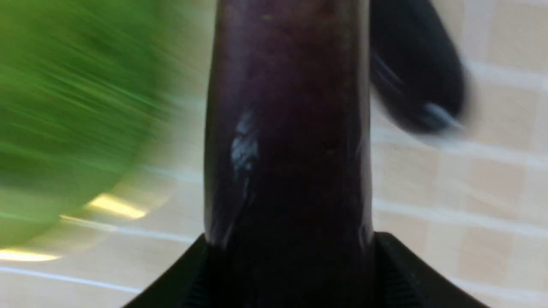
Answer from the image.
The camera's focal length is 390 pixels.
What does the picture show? A blurry close-up of a dark purple, eggplant-like object at a black gripper, above a pale gridded surface.
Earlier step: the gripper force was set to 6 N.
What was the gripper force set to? The gripper force was set to 6 N.
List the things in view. Dark purple eggplant-like object, second dark elongated object, green rounded item, black gripper fingers, pale gridded surface
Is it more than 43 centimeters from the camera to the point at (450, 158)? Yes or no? no
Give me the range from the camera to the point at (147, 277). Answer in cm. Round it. Roughly 22 centimeters.
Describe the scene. A dark, glossy purple object that looks like an eggplant is seen close up, with black gripper fingers at the bottom edge. A blurry green rounded item is on the left and another dark elongated object is at the upper right. The surface beneath is pale beige with a grid of lighter lines.
